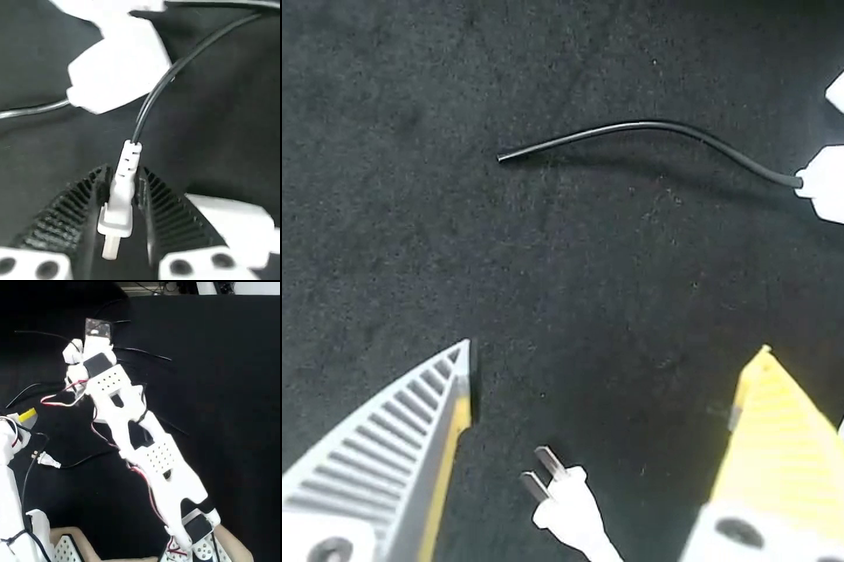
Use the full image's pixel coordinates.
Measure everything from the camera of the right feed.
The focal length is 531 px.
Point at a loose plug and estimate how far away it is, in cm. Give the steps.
Location: (567, 505)
Endpoints: (534, 523), (593, 498)
Apparent span = sqrt((593 - 534)**2 + (523 - 498)**2) = 64 px
Physical span ~ 2.4 cm
Distance = focal length * physical span / apparent span = 531 * 2.4 / 64 = 19.9 cm
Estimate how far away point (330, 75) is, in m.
0.215
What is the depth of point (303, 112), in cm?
21.1
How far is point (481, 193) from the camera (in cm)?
21.2
